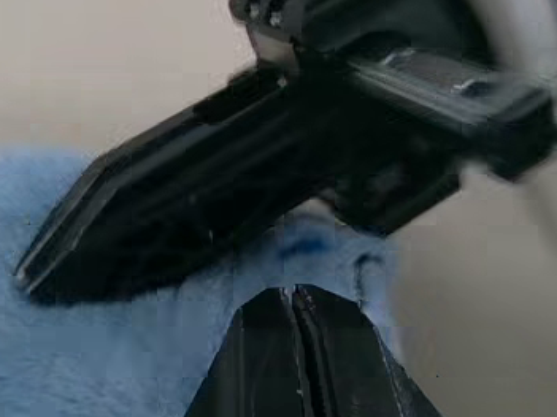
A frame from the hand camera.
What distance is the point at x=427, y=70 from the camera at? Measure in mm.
109

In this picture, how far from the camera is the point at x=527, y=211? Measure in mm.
205

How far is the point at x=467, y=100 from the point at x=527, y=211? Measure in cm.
11.8

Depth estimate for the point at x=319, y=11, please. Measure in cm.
11.7

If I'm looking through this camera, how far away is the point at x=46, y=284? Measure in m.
0.120

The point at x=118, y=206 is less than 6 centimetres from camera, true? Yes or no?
No.

